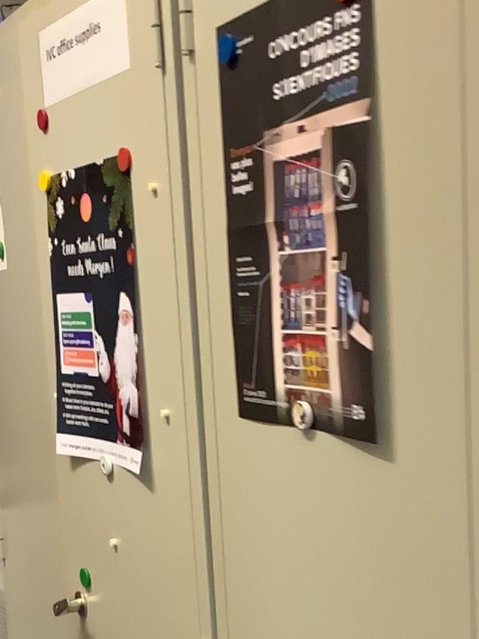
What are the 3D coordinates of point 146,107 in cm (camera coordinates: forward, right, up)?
(141, -11, 26)

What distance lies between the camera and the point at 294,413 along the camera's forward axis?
1129mm

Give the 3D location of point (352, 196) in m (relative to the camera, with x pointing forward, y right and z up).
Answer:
(1.04, 0.10, 0.11)

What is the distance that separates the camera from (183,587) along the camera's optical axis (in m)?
1.42

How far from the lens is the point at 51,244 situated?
1714mm

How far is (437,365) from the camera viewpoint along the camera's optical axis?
3.07ft

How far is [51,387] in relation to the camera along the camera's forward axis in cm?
177

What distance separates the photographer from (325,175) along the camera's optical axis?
1.07m

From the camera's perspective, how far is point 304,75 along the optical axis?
108 centimetres

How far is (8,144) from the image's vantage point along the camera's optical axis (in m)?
1.97

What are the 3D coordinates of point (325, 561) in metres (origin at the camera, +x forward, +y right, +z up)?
(1.11, 0.09, -0.24)

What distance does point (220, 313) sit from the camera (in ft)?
4.15
